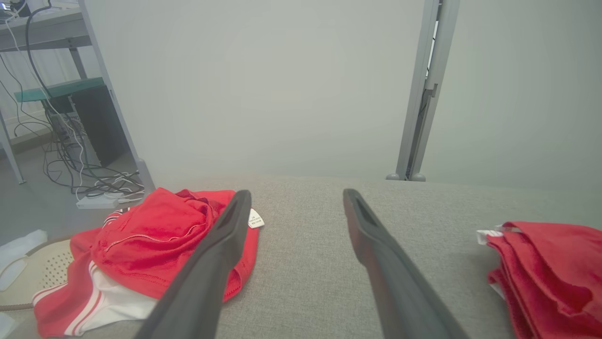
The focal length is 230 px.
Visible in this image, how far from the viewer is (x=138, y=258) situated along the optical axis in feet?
0.726

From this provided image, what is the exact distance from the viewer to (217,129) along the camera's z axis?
0.768 m

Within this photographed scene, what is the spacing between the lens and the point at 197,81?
0.699 metres

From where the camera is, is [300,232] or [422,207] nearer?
[300,232]

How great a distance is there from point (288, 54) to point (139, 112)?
22.64 inches

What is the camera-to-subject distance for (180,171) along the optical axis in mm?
896

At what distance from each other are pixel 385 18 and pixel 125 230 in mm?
655

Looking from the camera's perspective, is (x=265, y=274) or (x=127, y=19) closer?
(x=265, y=274)

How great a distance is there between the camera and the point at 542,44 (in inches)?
19.31

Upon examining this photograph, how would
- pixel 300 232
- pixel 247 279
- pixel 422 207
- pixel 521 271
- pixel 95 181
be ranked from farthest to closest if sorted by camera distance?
1. pixel 95 181
2. pixel 422 207
3. pixel 300 232
4. pixel 247 279
5. pixel 521 271

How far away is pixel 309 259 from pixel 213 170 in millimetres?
689

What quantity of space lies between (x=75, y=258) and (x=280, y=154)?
22.69 inches

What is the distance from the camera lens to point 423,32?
529mm

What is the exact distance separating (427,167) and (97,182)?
160.5cm

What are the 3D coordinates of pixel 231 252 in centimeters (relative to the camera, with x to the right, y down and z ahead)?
(-2.4, 2.4, 7.8)

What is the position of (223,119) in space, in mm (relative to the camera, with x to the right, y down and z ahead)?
(-253, -198, 746)

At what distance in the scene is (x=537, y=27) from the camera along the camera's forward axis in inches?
18.80

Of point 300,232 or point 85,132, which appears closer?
point 300,232

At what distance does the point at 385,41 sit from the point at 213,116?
0.547 meters

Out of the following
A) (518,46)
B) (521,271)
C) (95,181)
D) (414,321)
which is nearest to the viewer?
(414,321)

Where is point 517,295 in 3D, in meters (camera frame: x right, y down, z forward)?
(0.166, 0.089, 0.168)

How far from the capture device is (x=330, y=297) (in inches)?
8.81

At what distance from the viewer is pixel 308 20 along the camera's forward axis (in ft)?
1.850
